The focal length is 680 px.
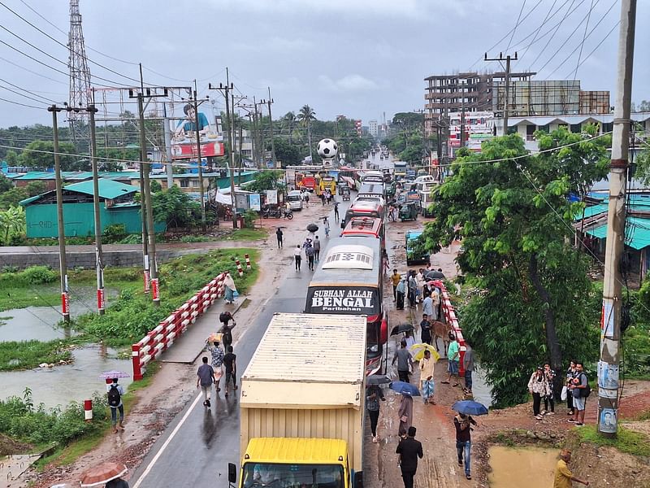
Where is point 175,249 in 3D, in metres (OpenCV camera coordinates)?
(-9.23, 0.33, 42.31)

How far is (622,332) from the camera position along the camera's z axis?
552 inches

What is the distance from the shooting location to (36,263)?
40.7 metres

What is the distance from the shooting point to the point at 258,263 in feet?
122

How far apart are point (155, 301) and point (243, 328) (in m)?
5.26

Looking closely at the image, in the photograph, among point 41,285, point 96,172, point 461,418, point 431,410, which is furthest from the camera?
point 41,285

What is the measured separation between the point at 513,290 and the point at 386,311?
6828mm

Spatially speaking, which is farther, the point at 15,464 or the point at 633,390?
the point at 633,390

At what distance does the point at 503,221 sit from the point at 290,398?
432 inches

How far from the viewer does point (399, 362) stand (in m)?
17.1

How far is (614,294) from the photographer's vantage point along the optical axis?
495 inches

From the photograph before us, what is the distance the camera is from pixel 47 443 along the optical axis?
14922mm

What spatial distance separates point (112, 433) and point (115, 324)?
10395mm

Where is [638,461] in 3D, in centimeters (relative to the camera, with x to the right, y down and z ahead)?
(552, 383, 1204)

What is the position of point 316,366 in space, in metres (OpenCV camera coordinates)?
(-0.14, 2.01, 11.25)

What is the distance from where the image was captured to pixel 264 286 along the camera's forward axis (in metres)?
31.6

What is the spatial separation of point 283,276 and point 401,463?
73.6ft

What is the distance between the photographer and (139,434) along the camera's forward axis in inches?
601

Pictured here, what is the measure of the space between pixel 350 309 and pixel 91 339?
11170 mm

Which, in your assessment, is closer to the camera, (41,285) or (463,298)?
(463,298)

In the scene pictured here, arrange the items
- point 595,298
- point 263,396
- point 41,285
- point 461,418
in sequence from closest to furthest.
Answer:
point 263,396
point 461,418
point 595,298
point 41,285

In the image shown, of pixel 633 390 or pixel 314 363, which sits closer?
pixel 314 363

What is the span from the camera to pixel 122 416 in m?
15.6
